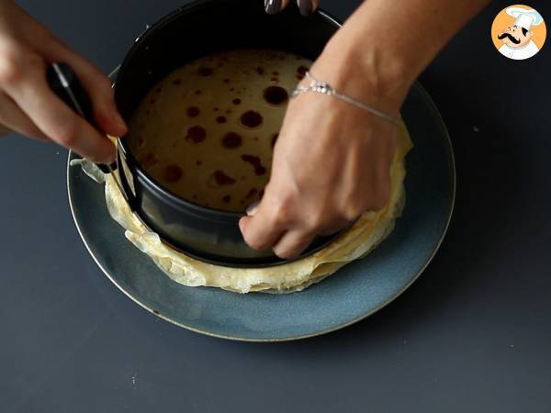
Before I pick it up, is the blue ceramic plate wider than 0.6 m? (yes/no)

no

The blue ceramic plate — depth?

0.745 m

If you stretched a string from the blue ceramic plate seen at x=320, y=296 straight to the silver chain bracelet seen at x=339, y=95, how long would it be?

0.185 m

